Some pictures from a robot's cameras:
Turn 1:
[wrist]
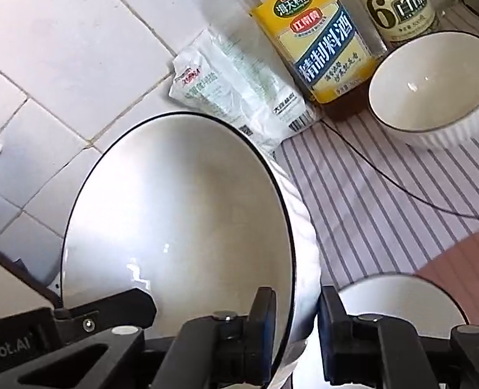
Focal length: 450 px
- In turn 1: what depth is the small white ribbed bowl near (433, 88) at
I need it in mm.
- Approximately 372 mm.
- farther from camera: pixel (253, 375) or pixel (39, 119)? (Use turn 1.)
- Pixel (39, 119).
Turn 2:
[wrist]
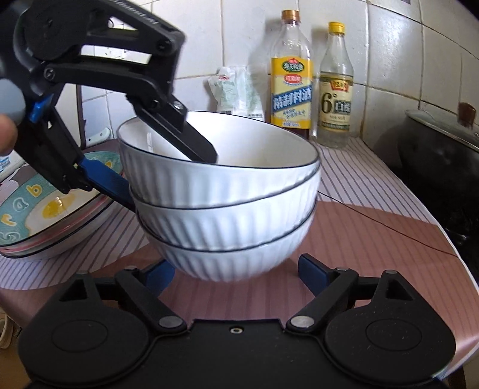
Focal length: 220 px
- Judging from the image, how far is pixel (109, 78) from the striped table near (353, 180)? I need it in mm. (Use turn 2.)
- Approximately 293 mm.
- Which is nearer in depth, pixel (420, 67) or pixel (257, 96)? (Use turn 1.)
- Pixel (420, 67).
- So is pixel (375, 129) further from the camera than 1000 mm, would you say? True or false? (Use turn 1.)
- False.
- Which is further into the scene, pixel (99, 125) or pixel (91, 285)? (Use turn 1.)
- Pixel (99, 125).
